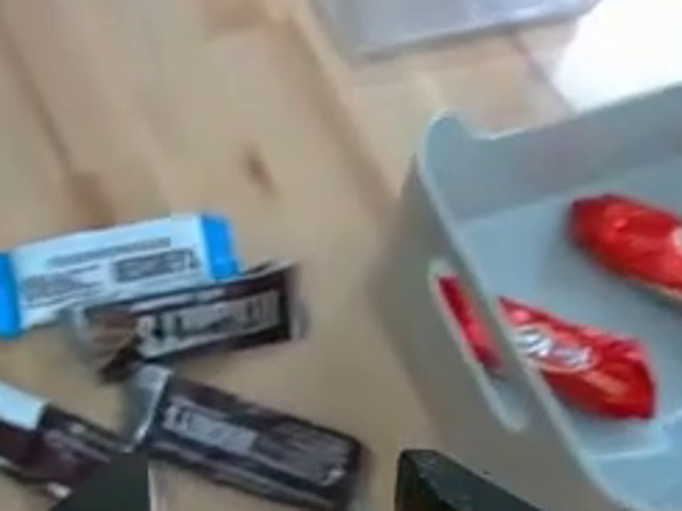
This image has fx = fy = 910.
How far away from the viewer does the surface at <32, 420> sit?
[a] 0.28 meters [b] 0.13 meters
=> [a] 0.28 meters
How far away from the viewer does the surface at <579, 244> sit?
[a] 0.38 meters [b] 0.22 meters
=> [a] 0.38 meters
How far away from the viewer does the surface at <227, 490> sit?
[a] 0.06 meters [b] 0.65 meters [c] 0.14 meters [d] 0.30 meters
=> [d] 0.30 meters
